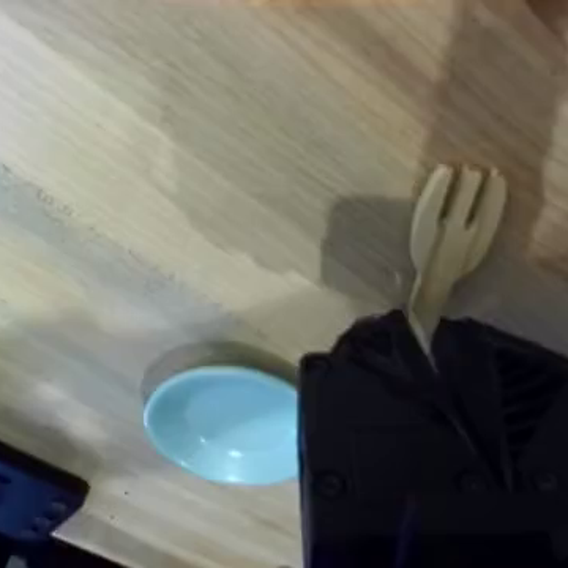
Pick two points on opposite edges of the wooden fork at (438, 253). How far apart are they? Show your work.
True size ≈ 2.6 cm
Edges: (408, 241), (474, 267)
Apparent size = sqrt((474 - 408)^2 + (267 - 241)^2) = 71 px
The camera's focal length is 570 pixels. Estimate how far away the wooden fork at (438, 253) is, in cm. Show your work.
Distance from the camera = focal length * true size / apparent size = 570 * 2.6 / 71 = 20.9 cm
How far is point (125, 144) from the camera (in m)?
0.177
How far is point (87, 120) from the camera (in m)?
0.173
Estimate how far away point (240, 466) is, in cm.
26.9
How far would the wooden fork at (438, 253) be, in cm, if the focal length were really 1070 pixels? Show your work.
Distance from the camera = focal length * true size / apparent size = 1070 * 2.6 / 71 = 39.2 cm
